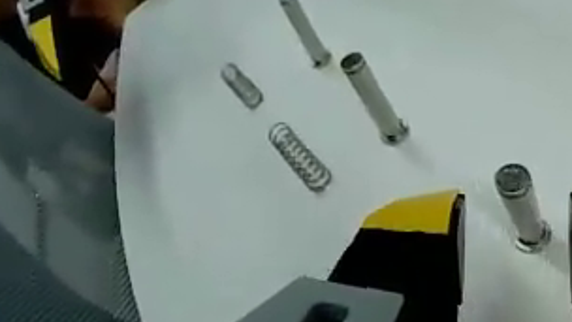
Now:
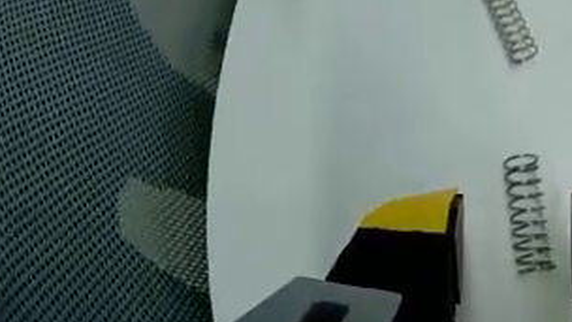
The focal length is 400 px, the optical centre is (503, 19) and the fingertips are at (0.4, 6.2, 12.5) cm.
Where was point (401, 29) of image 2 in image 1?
[232, 207]
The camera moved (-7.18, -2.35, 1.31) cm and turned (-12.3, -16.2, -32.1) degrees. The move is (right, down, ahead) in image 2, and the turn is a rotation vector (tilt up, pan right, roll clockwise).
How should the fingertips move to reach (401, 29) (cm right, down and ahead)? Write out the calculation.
In image 1: (232, 207)
Lens distortion: too large to triangulate
Estimated depth ≈ 21.4 cm
Right of the camera = (x - centre x) * depth / focal length = (401 - 503) * 21.4 / 400 = -5.5 cm
Down from the camera = (y - centre y) * depth / focal length = (29 - 19) * 21.4 / 400 = 0.5 cm
Offset = (right, down, depth) - fingertips = (-5.5, 0.5, 21.4) - (0.4, 6.2, 12.5) = (-5.9, -5.7, 8.9) cm
If I closed now, would that point be between the fingertips? no
